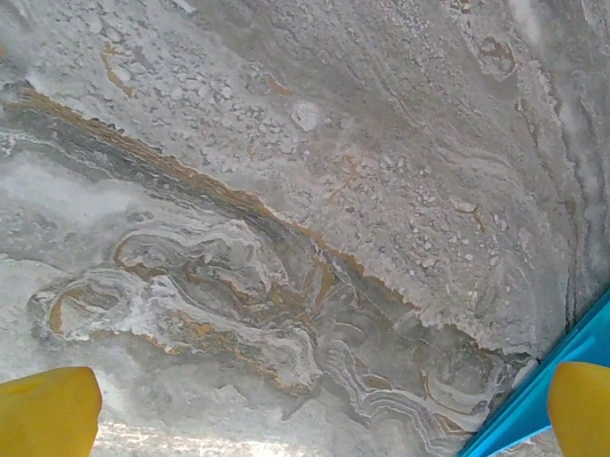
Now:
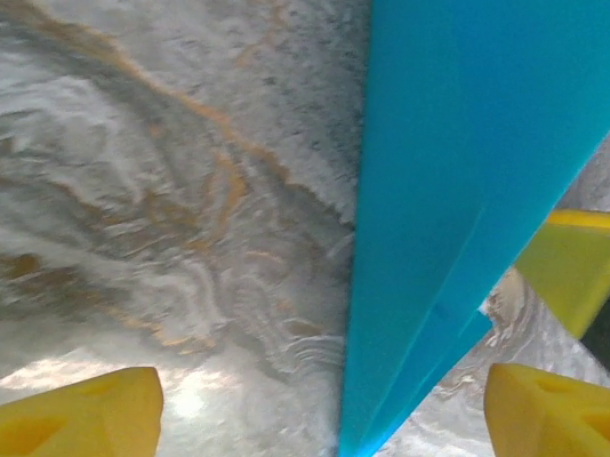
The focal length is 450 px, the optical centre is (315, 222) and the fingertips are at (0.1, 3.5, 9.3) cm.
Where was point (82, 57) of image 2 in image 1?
[243, 208]
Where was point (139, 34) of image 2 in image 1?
[273, 191]
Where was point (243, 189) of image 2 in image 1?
[333, 280]
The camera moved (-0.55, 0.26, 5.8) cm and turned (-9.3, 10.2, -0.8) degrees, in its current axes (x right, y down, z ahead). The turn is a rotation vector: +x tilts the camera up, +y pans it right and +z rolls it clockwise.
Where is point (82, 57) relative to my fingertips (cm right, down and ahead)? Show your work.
Same point in image 1: (243, 208)
Lens distortion: small
Corrected for the turn = (243, 208) rotated by (9.3, -10.2, 0.8) degrees = (156, 130)
Disparity in x = 156 − 82 = 74 px
Pixels from centre = 156 − 315 = -159 px
Depth = (focal length × move right − pixels from centre × move ahead) / disparity = (450 × (-0.55) − (-159) × 5.8) / 74 = (-247.5 − (-922.2)) / 74 = 674.7 / 74 = 9.1 cm
Right of the camera = (x − centre x) × depth / focal length = (82 − 315) × 9.1 / 450 = -4.7 cm
Down from the camera = (y − centre y) × depth / focal length = (57 − 222) × 9.1 / 450 = -3.3 cm
Offset = (right, down, depth) − fingertips = (-4.7, -3.3, 9.1) − (0.1, 3.5, 9.3) = (-4.8, -6.8, -0.2) cm
Is that point where the fingertips would close? no
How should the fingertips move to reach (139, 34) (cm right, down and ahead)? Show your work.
Same point in image 1: (273, 191)
Lens distortion: small
Corrected for the turn = (273, 191) rotated by (9.3, -10.2, 0.8) degrees = (189, 112)
Disparity in y = 112 − 34 = 78 px
Pixels from centre = 112 − 222 = -110 px
Depth = (focal length × move down − pixels from centre × move ahead) / disparity = (450 × 0.26 − (-110) × 5.8) / 78 = (117 − (-638)) / 78 = 755 / 78 = 9.7 cm
Right of the camera = (x − centre x) × depth / focal length = (139 − 315) × 9.7 / 450 = -3.8 cm
Down from the camera = (y − centre y) × depth / focal length = (34 − 222) × 9.7 / 450 = -4.1 cm
Offset = (right, down, depth) − fingertips = (-3.8, -4.1, 9.7) − (0.1, 3.5, 9.3) = (-3.9, -7.6, 0.4) cm
Is that point where the fingertips would close? no
